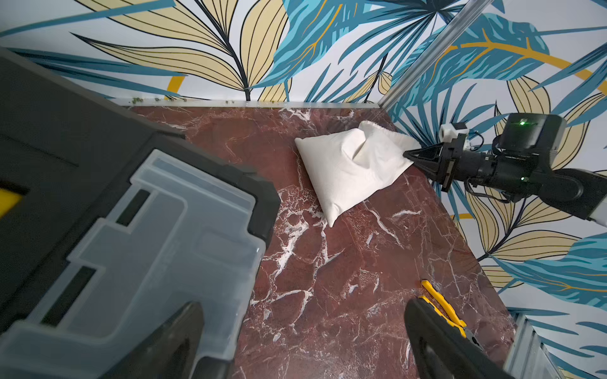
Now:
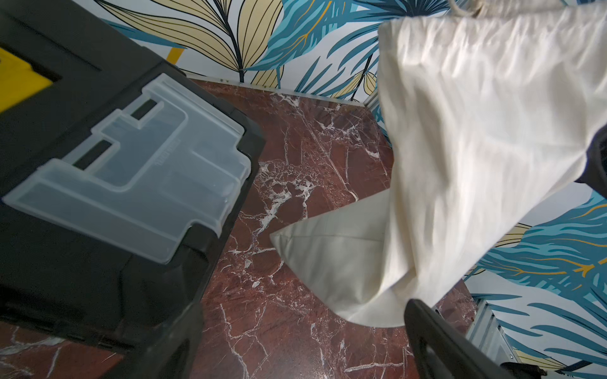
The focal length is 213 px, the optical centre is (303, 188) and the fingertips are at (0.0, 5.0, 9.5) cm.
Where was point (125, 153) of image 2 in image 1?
[112, 277]
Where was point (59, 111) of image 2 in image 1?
[27, 240]
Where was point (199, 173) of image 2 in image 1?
[203, 282]
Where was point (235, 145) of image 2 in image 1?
[245, 226]
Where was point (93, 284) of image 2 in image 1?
out of view
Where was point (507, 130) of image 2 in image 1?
out of view
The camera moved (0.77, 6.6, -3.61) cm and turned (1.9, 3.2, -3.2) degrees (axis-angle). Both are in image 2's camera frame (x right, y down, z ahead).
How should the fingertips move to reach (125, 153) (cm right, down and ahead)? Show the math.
Same point in image 1: (112, 277)
Lens distortion: small
Without the rotation = (112, 277) rotated by (-1.9, -3.2, 3.2) degrees = (81, 279)
Parallax in y = 279 − 153 = 126 px
Pixels from centre = 279 − 188 = 91 px
Depth = (focal length × move down − pixels from centre × move ahead) ÷ parallax = (213 × 6.6 − 91 × (-3.61)) ÷ 126 = (1405.8 − (-328.51)) ÷ 126 = 1734.31 ÷ 126 = 13.8 cm
Right of the camera = (x − centre x) × depth ÷ focal length = (125 − 303) × 13.8 ÷ 213 = -11.5 cm
Down from the camera = (y − centre y) × depth ÷ focal length = (153 − 188) × 13.8 ÷ 213 = -2.3 cm
Offset = (right, down, depth) − fingertips = (-11.5, -2.3, 13.8) − (0.0, 5.0, 9.5) = (-11.5, -7.3, 4.3) cm
If I closed now, would that point be between the fingertips? no
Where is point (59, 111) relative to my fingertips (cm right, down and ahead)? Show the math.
Same point in image 1: (27, 240)
Lens distortion: small
Without the rotation = (27, 240) rotated by (-1.9, -3.2, 3.2) degrees = (-13, 235)
Parallax in y = 235 − 111 = 124 px
Pixels from centre = 235 − 188 = 47 px
Depth = (focal length × move down − pixels from centre × move ahead) ÷ parallax = (213 × 6.6 − 47 × (-3.61)) ÷ 124 = (1405.8 − (-169.67)) ÷ 124 = 1575.47 ÷ 124 = 12.7 cm
Right of the camera ≈ -14.6 cm
Down from the camera ≈ -4.3 cm
Offset = (right, down, depth) − fingertips = (-14.6, -4.3, 12.7) − (0.0, 5.0, 9.5) = (-14.6, -9.3, 3.2) cm
If I closed now, would that point be between the fingertips? no
